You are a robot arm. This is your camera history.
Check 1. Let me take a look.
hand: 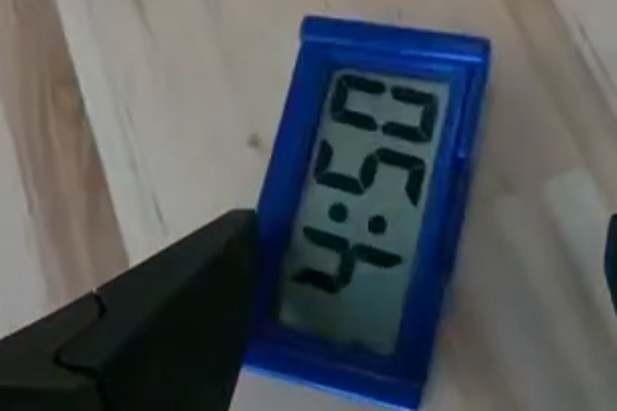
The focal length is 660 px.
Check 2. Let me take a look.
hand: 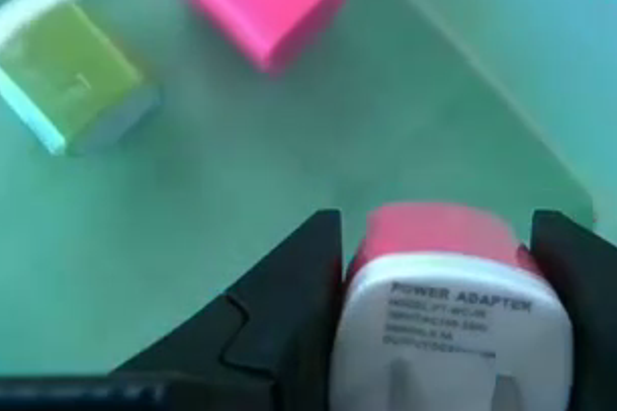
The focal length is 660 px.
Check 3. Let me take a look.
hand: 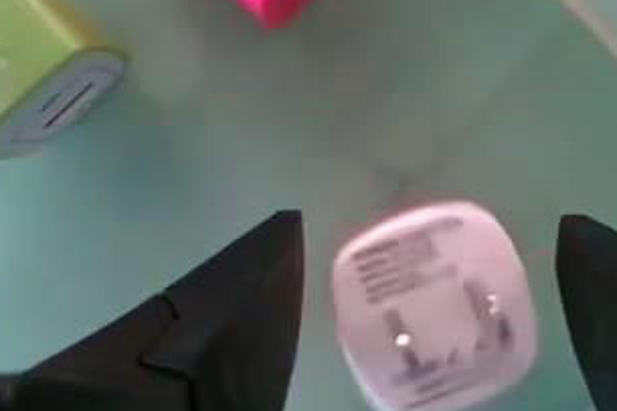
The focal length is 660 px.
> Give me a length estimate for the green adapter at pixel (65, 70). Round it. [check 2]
4 cm.
